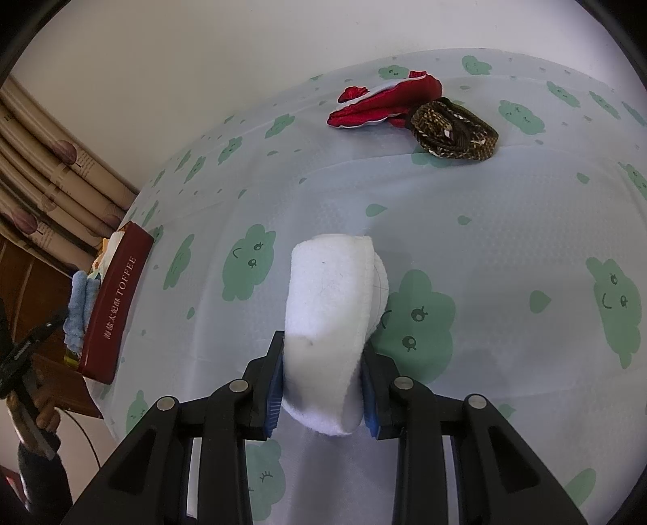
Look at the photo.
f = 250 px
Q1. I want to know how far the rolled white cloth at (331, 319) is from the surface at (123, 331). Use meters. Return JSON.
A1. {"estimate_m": 0.308}

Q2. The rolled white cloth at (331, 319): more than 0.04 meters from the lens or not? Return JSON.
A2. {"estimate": true}

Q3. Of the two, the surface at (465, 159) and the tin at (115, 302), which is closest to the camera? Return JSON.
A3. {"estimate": "surface at (465, 159)"}

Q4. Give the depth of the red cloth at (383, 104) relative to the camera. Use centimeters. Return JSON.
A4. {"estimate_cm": 17.7}

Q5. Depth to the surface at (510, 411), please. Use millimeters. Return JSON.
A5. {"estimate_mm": 76}

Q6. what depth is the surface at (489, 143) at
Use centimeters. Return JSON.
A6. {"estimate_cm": 13.2}

